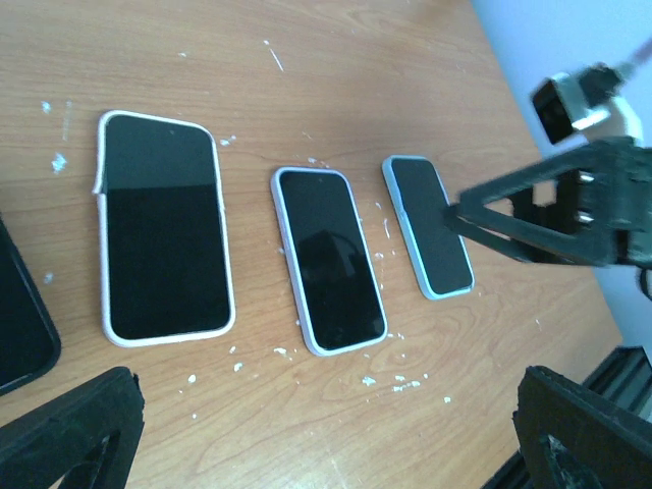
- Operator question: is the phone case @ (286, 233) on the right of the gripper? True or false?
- False
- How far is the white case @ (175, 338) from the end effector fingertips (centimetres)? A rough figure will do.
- 16 centimetres
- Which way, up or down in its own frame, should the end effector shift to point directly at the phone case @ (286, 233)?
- Down
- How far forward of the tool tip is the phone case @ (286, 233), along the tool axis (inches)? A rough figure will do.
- 8 inches
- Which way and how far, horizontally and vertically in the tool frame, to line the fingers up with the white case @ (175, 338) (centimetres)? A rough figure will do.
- Left 9 centimetres and down 8 centimetres
